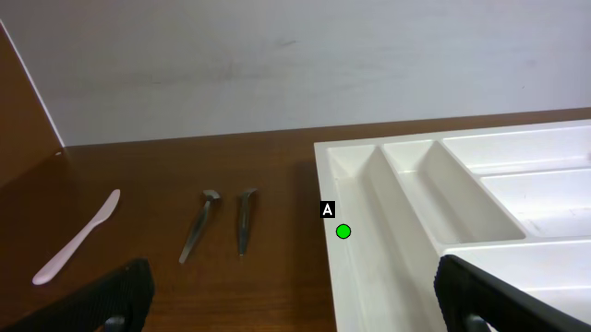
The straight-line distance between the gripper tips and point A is 20 cm.
